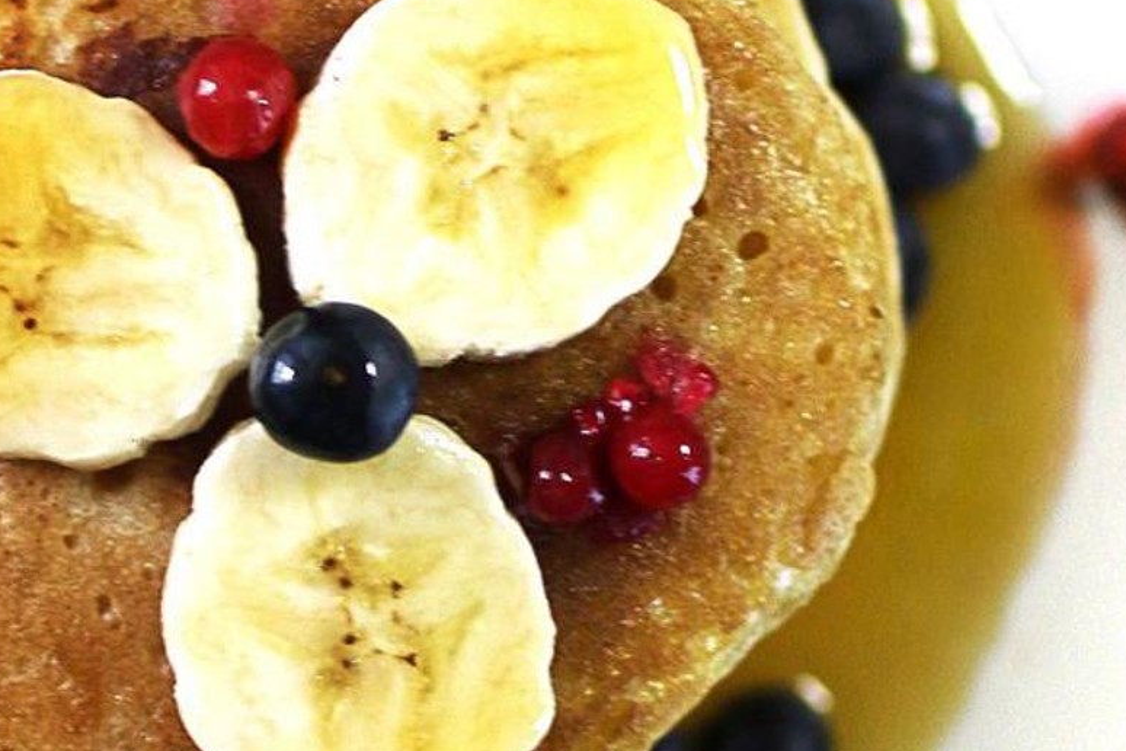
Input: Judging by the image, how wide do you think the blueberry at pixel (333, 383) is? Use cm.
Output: Around 1.3 centimetres
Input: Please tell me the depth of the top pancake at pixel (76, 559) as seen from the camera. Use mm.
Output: Around 256 millimetres
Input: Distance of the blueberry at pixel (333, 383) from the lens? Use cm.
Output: Around 22.5 centimetres
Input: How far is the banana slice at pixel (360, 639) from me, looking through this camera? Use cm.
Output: Around 23.6 centimetres
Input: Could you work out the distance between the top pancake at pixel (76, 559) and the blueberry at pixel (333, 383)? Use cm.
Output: Around 4.0 centimetres
